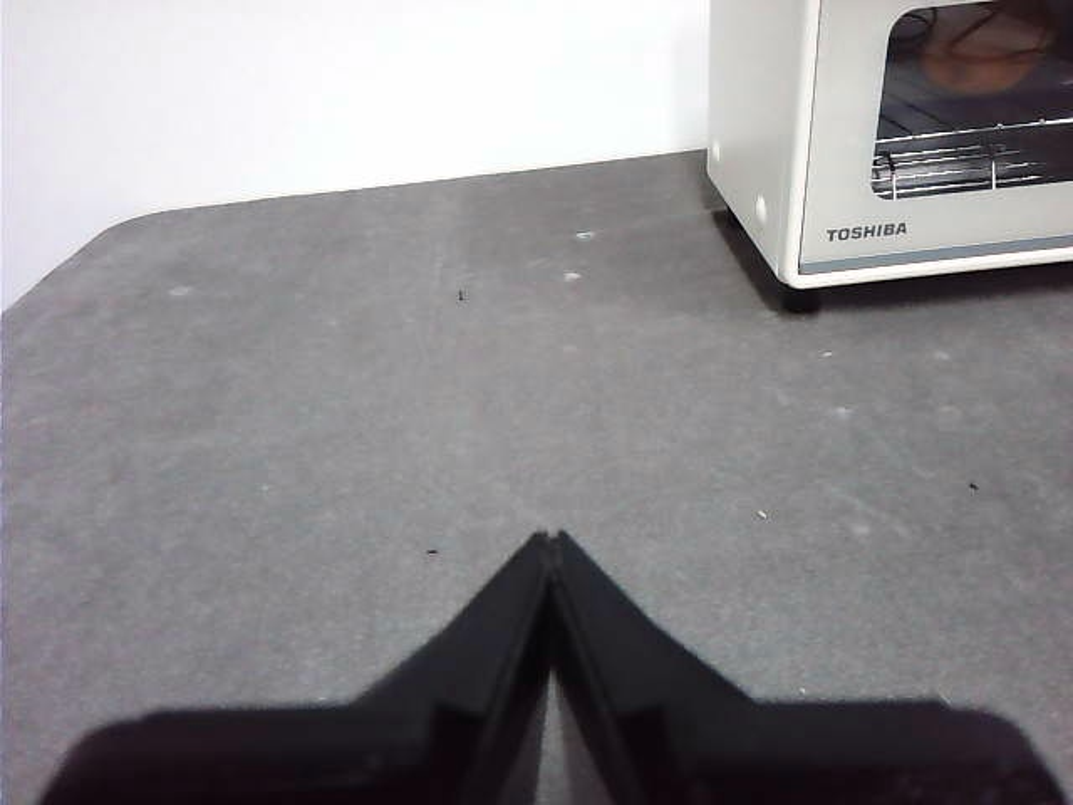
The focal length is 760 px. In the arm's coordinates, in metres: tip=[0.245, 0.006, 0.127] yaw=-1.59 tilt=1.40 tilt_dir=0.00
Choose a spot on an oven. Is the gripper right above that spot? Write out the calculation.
Oven: at (891, 136)
Going straight down, the gripper lands: below the image
Offset right in the image ~ 0.162 m
Offset up in the image ~ 0.289 m
Image right, in the arm's axes = (cos(yaw), sin(yaw)) = (cos(-1.59), sin(-1.59)) = (-0.019, -1.000)
Image up, in the arm's axes = (-sin(yaw), cos(yaw)) = (1.000, -0.019)
Move = offset right * image right + offset up * image up = 0.162 * (-0.019, -1.000) + 0.289 * (1.000, -0.019) = (0.286, -0.167) m
Target = tip + move = (0.245, 0.006) + (0.286, -0.167) = (0.531, -0.161) m
Distance to move = sqrt(0.286**2 + (-0.167)**2) = 0.331 m
Lined up (within 0.02 m)? 0.331 >= 0.02, so no
